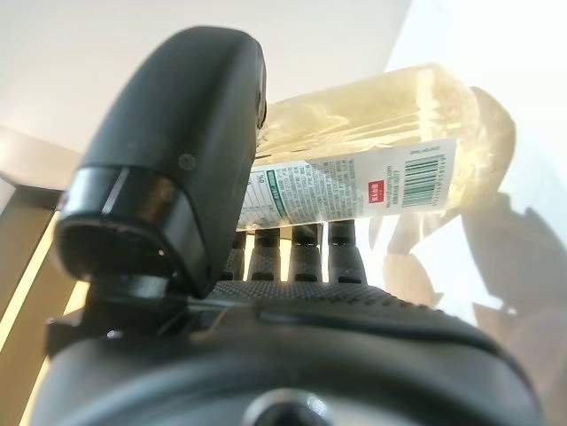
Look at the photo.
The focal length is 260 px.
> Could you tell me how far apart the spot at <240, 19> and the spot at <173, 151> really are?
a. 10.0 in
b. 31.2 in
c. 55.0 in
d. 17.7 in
a
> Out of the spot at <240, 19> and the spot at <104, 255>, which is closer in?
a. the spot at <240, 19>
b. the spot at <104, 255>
b
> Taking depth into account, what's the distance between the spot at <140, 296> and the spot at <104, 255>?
0.4 in.
